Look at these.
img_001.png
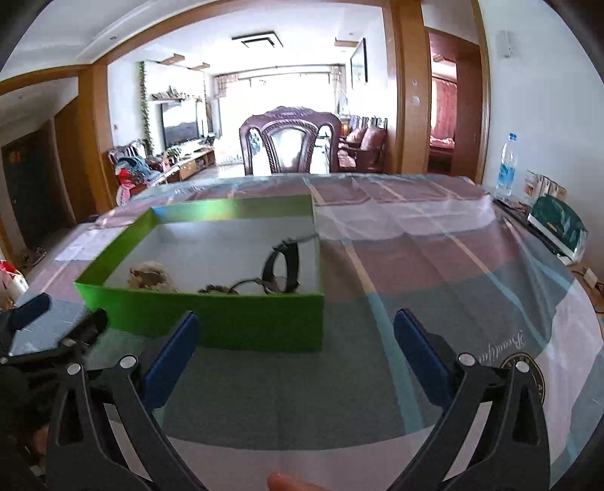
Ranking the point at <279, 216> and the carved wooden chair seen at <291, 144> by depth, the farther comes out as the carved wooden chair seen at <291, 144>.
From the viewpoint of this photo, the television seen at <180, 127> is 381.2 centimeters away.
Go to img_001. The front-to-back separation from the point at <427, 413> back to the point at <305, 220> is 21.4 centimeters.
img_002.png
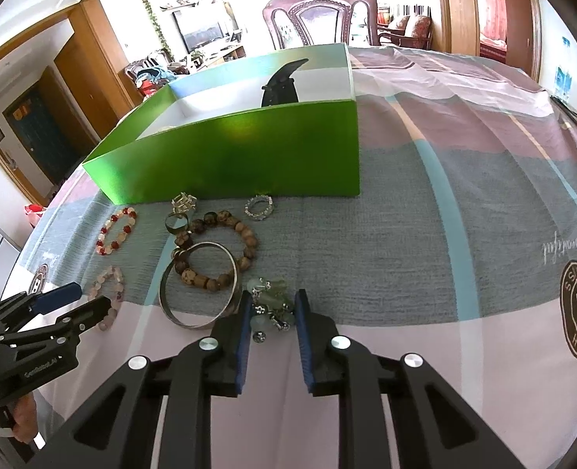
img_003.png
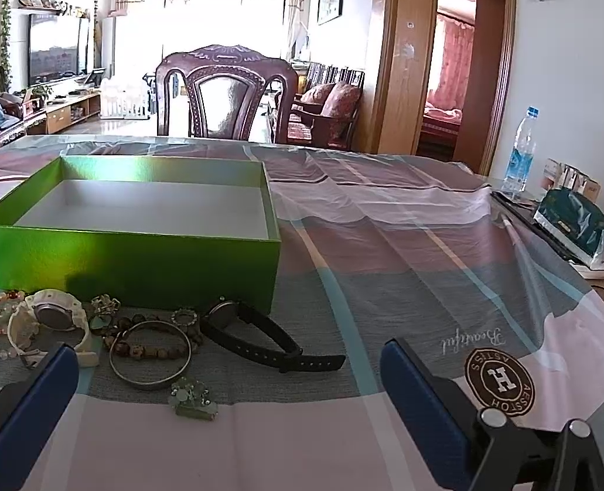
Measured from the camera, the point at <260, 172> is 44.6 centimeters away.
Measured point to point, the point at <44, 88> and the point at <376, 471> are 444.8 centimeters apart.
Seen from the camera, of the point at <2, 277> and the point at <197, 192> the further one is the point at <197, 192>.
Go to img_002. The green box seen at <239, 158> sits 15.5 centimeters from the camera.
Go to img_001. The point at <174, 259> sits 32.4 centimeters from the camera.
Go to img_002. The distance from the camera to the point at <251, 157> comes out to 15.3 centimeters.
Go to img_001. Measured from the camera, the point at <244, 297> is 15.7 centimeters away.
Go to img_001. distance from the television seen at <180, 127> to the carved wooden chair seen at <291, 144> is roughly 419.2 centimeters
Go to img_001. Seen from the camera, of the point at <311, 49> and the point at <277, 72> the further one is the point at <277, 72>.
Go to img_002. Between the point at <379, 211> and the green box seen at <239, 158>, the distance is 10.1 centimeters.
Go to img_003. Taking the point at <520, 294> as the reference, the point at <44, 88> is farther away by 260.8 centimeters.
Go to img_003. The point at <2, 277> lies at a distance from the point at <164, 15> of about 600.4 centimeters.
